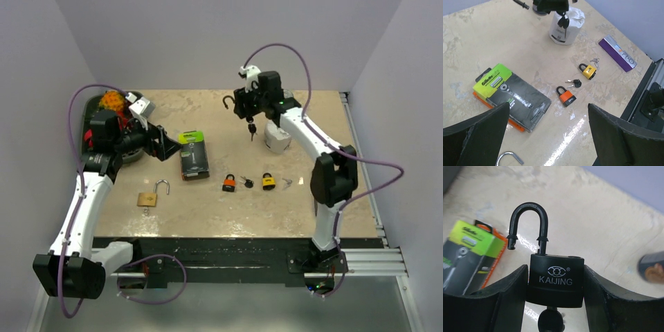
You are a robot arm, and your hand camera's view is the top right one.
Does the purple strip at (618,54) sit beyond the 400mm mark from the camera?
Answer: yes
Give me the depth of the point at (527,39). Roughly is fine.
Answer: 525mm
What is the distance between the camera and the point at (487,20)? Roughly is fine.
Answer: 507mm
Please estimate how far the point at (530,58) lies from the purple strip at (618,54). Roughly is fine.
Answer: 383mm
